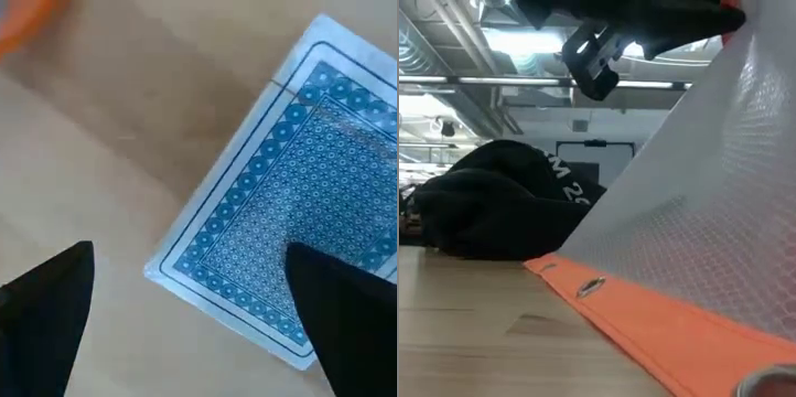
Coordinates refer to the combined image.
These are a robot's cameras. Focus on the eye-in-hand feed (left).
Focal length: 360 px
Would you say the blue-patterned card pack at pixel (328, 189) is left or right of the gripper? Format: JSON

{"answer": "right"}

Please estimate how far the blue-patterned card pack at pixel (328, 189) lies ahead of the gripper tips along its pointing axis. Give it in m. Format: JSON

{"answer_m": 0.017}

